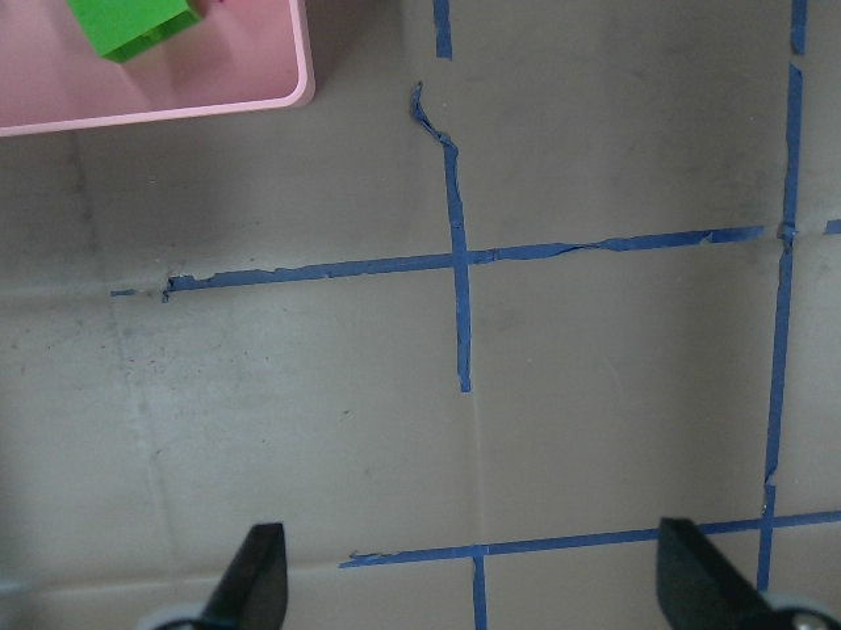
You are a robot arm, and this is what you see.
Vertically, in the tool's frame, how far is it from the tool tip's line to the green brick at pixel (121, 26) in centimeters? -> Up by 21.1 centimetres
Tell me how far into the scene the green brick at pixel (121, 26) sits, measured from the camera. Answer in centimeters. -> 36.1 centimetres
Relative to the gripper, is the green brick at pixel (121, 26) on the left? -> Yes
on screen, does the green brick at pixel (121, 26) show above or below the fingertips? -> Above
